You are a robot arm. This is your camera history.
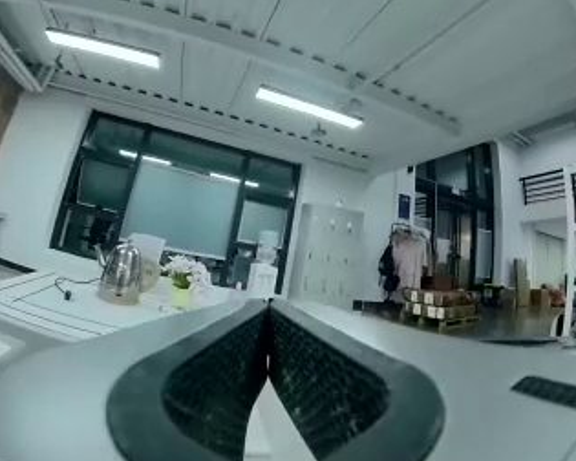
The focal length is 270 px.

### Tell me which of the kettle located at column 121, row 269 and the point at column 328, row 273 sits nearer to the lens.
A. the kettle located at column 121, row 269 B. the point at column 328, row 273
A. the kettle located at column 121, row 269

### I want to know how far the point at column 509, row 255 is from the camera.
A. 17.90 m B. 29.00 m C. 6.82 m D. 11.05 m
C. 6.82 m

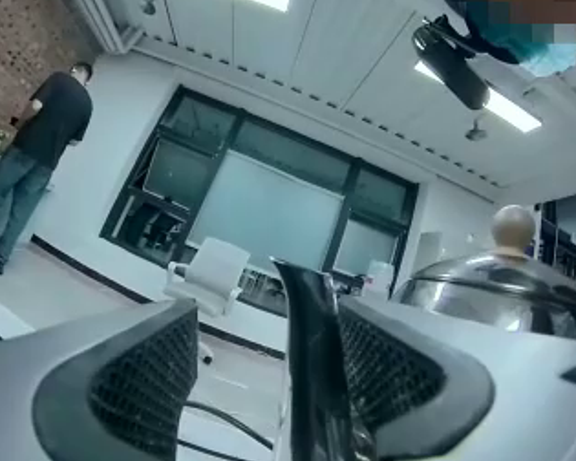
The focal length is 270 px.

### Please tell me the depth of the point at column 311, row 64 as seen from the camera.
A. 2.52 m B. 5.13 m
A. 2.52 m

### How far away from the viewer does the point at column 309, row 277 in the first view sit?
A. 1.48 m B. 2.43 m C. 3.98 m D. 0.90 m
C. 3.98 m

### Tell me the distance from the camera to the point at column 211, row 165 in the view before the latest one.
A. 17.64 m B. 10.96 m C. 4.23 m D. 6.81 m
C. 4.23 m

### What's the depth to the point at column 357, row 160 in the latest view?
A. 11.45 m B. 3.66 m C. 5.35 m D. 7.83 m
B. 3.66 m

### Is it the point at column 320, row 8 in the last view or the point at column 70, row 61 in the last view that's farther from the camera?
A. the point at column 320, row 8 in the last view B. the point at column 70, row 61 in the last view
B. the point at column 70, row 61 in the last view

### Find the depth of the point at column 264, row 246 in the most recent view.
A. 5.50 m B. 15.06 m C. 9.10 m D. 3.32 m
D. 3.32 m

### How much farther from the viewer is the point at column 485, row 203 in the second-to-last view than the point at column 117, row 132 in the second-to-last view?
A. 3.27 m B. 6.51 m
A. 3.27 m

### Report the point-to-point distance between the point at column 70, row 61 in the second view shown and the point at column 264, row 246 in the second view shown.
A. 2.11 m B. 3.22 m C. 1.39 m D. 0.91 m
B. 3.22 m

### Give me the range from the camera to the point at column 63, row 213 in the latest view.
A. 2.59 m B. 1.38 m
A. 2.59 m

